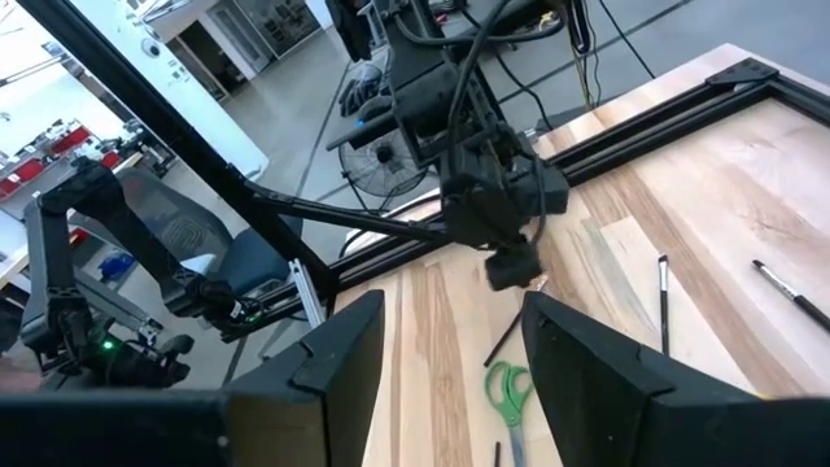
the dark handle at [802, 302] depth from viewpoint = 0.372 m
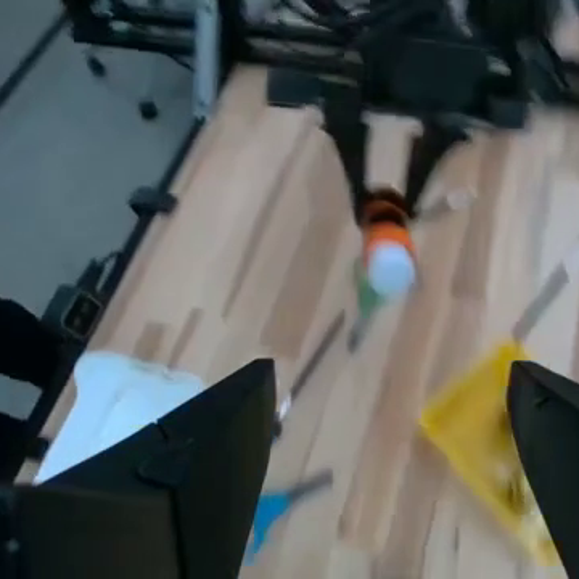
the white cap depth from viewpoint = 0.321 m
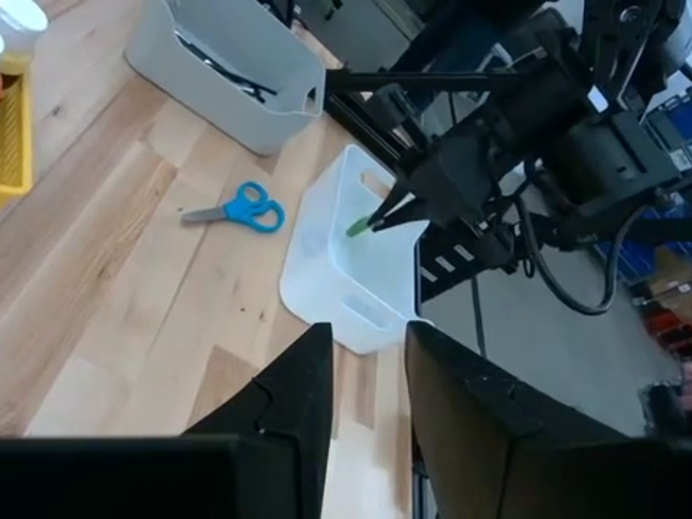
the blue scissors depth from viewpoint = 0.451 m
